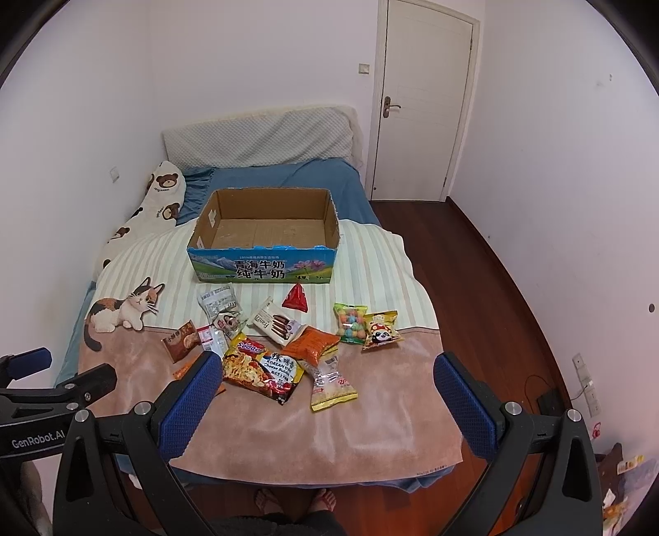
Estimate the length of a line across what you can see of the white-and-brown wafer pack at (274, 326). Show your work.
Physical span ~ 6.4 cm
Endpoints: (267, 335), (286, 312)
Span in pixels = sqrt((286 - 267)**2 + (335 - 312)**2) = 30 px
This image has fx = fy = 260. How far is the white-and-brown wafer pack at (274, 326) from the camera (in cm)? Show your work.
Distance = focal length * physical span / span in pixels = 260 * 6.4 / 30 = 55.5 cm
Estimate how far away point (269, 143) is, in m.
1.684
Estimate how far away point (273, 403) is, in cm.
42.3
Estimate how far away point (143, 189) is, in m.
1.377
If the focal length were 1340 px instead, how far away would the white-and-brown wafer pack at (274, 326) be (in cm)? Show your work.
Distance = focal length * physical span / span in pixels = 1340 * 6.4 / 30 = 285.9 cm
